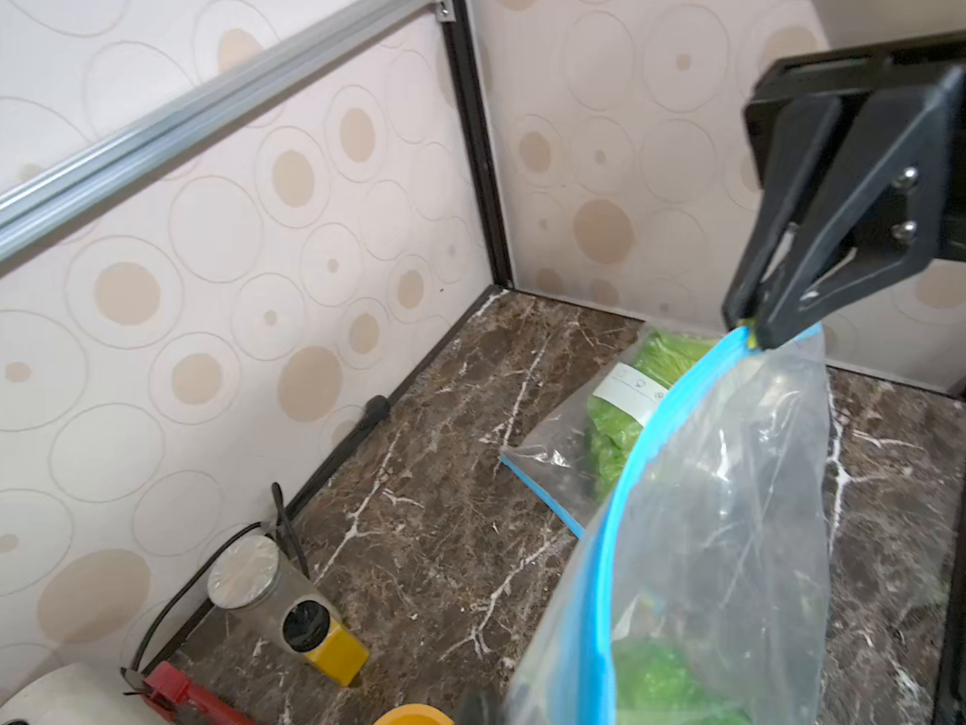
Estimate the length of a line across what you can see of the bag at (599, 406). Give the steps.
True span ≈ 24.8 cm
Edge pixels: (538, 495), (656, 327)
Apparent span = √((656 − 538)² + (495 − 327)²) = 205 px
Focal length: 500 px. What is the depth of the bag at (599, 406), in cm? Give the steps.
Distance from the camera = focal length × true span / apparent span = 500 × 24.8 / 205 = 60.5 cm
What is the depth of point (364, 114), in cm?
65.5
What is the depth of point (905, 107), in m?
0.157
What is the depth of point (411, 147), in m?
0.737
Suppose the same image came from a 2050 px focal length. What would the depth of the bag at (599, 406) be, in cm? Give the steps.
Distance from the camera = focal length × true span / apparent span = 2050 × 24.8 / 205 = 248.0 cm
